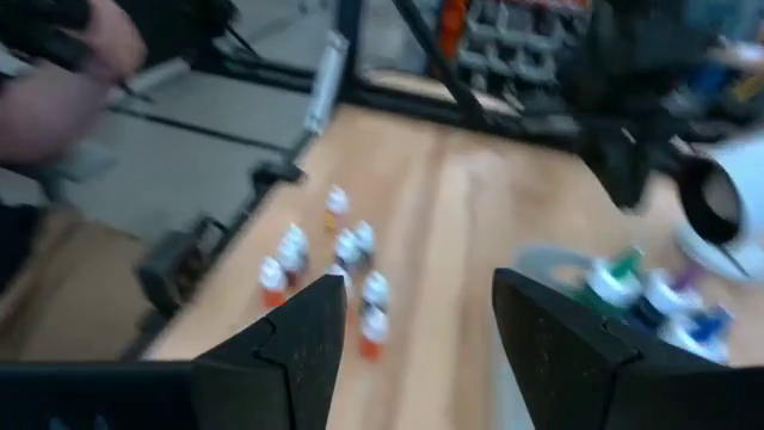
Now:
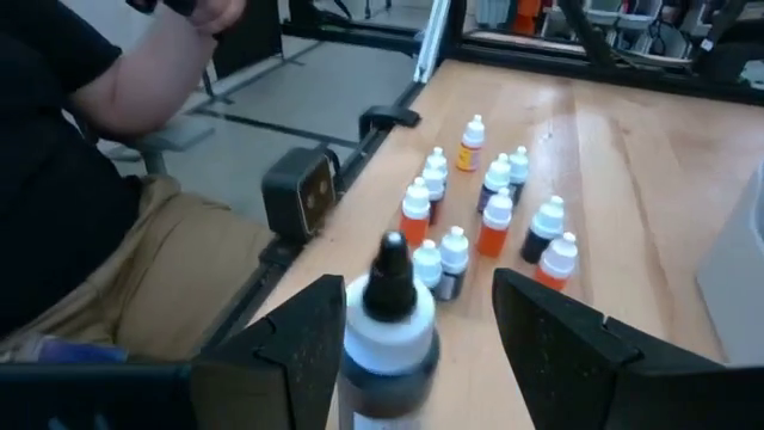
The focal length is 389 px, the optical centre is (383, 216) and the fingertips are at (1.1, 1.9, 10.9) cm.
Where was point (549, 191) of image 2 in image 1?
[397, 251]
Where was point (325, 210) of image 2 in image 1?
[201, 275]
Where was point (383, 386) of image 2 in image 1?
out of view
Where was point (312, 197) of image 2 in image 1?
[182, 274]
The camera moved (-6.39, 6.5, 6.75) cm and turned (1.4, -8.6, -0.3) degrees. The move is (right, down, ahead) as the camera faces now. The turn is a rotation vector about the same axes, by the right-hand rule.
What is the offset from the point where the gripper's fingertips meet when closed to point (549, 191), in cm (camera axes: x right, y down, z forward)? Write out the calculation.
Match in image 1: (397, 251)
Lens distortion: small
Without the rotation = (397, 251) rotated by (-1.4, 8.6, 0.3) degrees = (456, 262)
Parallax in x = 456 − 549 = -93 px
Pixels from centre = 456 − 383 = 73 px
Depth = (focal length × move right − pixels from centre × move ahead) ÷ parallax = (389 × (-6.39) − 73 × 6.75) ÷ (-93) = (-2485.71 − 492.75) ÷ (-93) = -2978.46 ÷ (-93) = 32.0 cm
Right of the camera ≈ 13.8 cm
Down from the camera ≈ -2.1 cm
From the fingertips = (right, down, depth) − fingertips = (13.8, -2.1, 32.0) − (1.1, 1.9, 10.9) = (12.7, -4.0, 21.1) cm
Between the fingers? no
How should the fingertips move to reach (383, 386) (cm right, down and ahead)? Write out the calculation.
Match in image 1: out of view, so can't triangulate
Depth ≈ 10.8 cm
Right of the camera = (x − centre x) × depth ÷ focal length = (383 − 383) × 10.8 ÷ 389 = 0.0 cm
Down from the camera = (y − centre y) × depth ÷ focal length = (386 − 216) × 10.8 ÷ 389 = 4.7 cm
From the fingertips = (right, down, depth) − fingertips = (0.0, 4.7, 10.8) − (1.1, 1.9, 10.9) = (-1.1, 2.8, -0.1) cm
Between the fingers? no
